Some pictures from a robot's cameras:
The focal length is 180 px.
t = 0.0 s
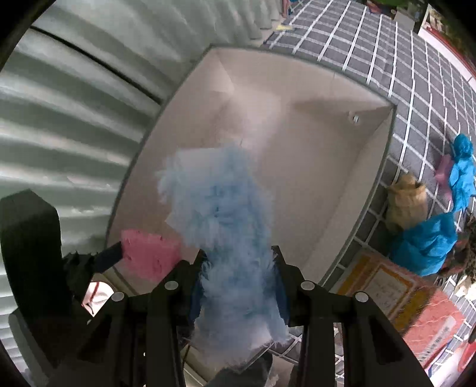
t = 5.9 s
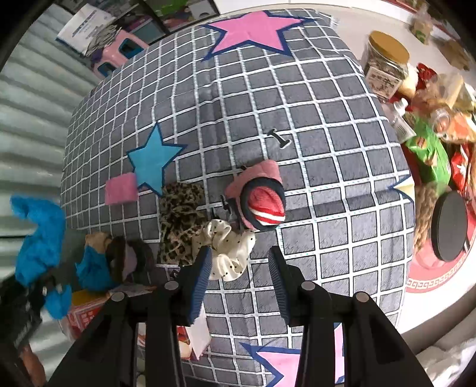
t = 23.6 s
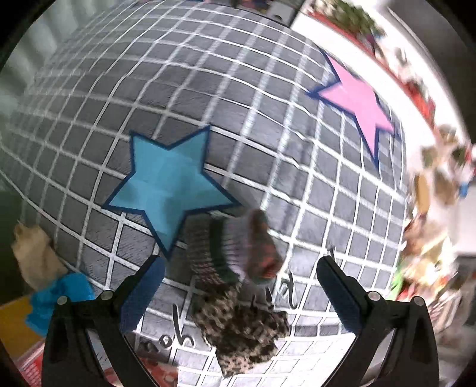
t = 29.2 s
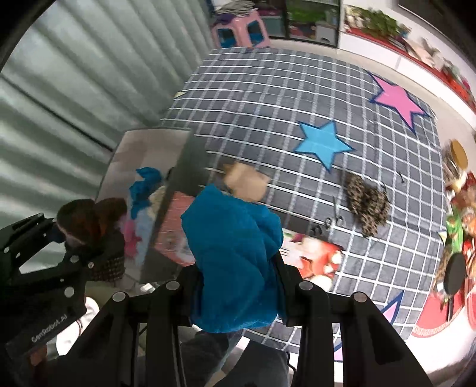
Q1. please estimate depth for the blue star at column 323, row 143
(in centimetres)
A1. The distance between the lens and the blue star at column 323, row 143 is 33.9 cm.

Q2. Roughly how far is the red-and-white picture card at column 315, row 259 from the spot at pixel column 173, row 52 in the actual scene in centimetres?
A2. The red-and-white picture card at column 315, row 259 and the spot at pixel column 173, row 52 sit about 128.4 cm from each other.

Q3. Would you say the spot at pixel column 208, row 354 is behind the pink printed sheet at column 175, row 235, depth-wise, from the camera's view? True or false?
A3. true

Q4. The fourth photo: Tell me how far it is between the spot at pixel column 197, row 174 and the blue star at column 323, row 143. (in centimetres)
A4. In the real scene, the spot at pixel column 197, row 174 and the blue star at column 323, row 143 are separated by 26.5 cm, point to point.

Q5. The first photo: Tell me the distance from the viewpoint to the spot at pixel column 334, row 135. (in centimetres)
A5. The range from the camera to the spot at pixel column 334, row 135 is 18.6 cm.

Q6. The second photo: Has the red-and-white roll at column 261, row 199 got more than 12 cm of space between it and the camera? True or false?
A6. true

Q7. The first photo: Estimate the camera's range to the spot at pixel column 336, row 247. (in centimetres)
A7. The distance from the camera to the spot at pixel column 336, row 247 is 11.0 cm.

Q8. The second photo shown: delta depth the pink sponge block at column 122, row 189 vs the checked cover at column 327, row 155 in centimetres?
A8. Relative to the camera, the pink sponge block at column 122, row 189 is deeper than the checked cover at column 327, row 155 by 5.3 cm.

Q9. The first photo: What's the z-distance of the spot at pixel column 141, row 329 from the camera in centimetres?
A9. From where the picture was taken, the spot at pixel column 141, row 329 is about 6.0 cm away.

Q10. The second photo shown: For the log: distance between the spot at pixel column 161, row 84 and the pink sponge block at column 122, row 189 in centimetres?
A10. Measured point to point, the spot at pixel column 161, row 84 and the pink sponge block at column 122, row 189 are 21.0 cm apart.

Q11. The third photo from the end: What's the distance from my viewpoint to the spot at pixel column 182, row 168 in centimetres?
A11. Judging by eye, the spot at pixel column 182, row 168 is 25.1 cm from the camera.

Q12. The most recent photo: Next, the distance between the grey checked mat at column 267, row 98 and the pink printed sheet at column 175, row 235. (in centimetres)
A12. distance from the grey checked mat at column 267, row 98 to the pink printed sheet at column 175, row 235 is roughly 37.8 cm

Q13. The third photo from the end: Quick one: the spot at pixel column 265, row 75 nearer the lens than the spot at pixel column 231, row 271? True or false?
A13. false

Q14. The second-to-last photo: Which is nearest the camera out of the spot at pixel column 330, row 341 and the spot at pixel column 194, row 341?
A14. Between the spot at pixel column 330, row 341 and the spot at pixel column 194, row 341, the one closer to the camera is the spot at pixel column 194, row 341.

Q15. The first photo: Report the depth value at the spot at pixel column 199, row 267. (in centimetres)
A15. The distance from the camera to the spot at pixel column 199, row 267 comes out to 9.5 cm.

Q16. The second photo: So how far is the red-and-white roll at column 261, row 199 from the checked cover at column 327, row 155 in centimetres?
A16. The 3D distance between the red-and-white roll at column 261, row 199 and the checked cover at column 327, row 155 comes to 10.4 cm.

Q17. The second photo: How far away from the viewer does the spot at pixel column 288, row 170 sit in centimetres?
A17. The spot at pixel column 288, row 170 is at a depth of 21.4 cm.

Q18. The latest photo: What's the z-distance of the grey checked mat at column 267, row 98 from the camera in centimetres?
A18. The distance from the camera to the grey checked mat at column 267, row 98 comes out to 39.3 cm.

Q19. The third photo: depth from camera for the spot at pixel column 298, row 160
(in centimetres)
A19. The distance between the lens and the spot at pixel column 298, row 160 is 19.1 cm.

